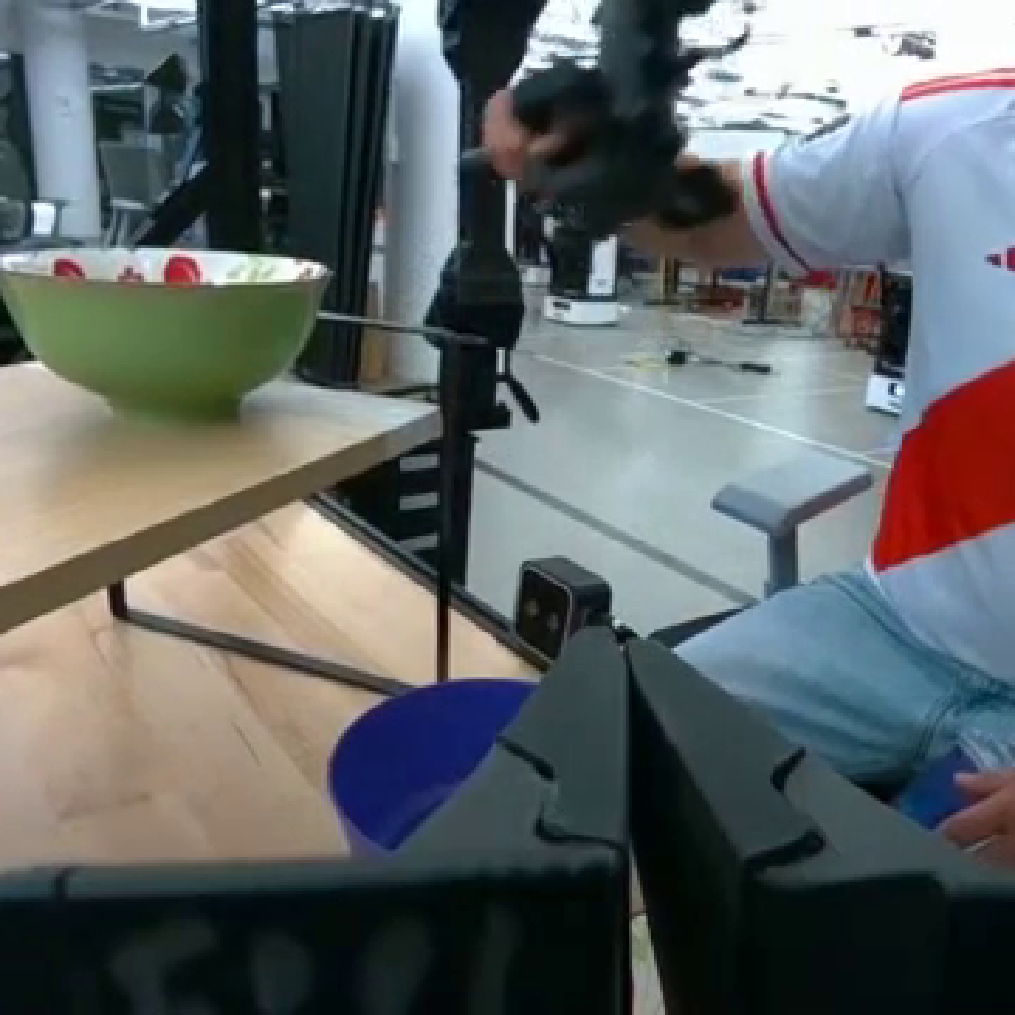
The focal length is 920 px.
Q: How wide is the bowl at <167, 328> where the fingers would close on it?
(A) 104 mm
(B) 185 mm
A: A
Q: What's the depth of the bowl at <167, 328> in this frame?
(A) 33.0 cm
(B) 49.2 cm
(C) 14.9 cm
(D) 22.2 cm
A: A
